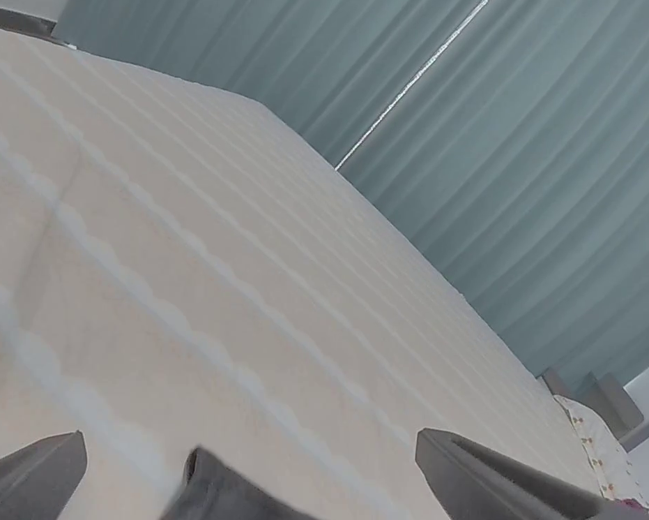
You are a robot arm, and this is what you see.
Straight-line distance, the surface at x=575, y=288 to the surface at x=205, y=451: 169 cm.
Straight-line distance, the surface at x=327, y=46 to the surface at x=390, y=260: 100 cm.
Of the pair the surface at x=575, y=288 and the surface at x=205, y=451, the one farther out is the surface at x=575, y=288.
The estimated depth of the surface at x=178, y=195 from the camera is 30 cm.
